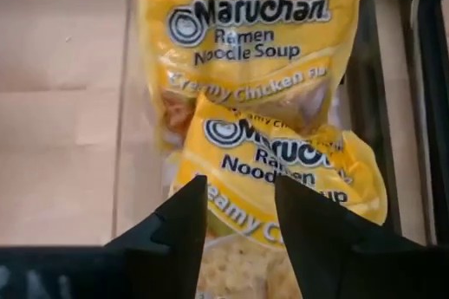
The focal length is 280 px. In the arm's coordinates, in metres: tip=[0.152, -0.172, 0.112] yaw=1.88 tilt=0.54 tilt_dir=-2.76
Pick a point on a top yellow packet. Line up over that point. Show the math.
Top yellow packet: pixel (289, 160)
Going straight down, the gripper lands at: (236, 191)
Offset right in the picture ≈ 0.027 m
Offset up in the picture ≈ 0.016 m
Picture right, in the arm's axes = (cos(yaw), sin(yaw)) = (cos(1.88), sin(1.88)) = (-0.304, 0.953)
Picture up, in the arm's axes = (-sin(yaw), cos(yaw)) = (-0.953, -0.304)
Move = offset right * picture right + offset up * picture up = 0.027 * (-0.304, 0.953) + 0.016 * (-0.953, -0.304) = (-0.023, 0.021) m
Goal = tip + move = (0.152, -0.172) + (-0.023, 0.021) = (0.129, -0.151) m
Distance to move = sqrt((-0.023)^2 + 0.021^2) = 0.031 m
Lined up to begin with (within 0.02 m)? 0.031 >= 0.02, so no
